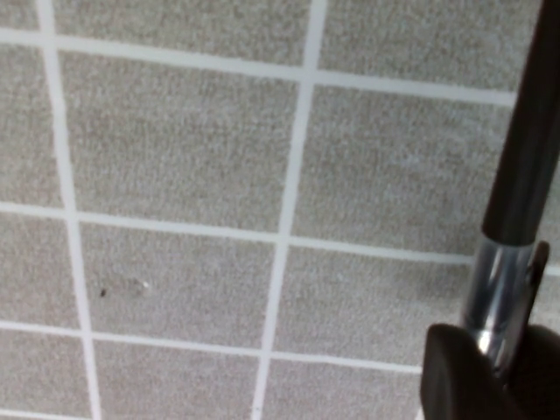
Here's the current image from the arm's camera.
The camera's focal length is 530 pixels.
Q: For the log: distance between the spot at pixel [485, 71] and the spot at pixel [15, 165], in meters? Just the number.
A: 0.094
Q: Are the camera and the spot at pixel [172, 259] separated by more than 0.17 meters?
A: Nope
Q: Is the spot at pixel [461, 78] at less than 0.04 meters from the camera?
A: Nope
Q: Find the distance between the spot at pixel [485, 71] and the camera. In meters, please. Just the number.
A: 0.096
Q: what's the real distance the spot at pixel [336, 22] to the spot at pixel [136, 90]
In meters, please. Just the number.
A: 0.039
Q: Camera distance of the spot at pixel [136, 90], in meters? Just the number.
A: 0.101
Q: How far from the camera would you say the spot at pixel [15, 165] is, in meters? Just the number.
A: 0.111
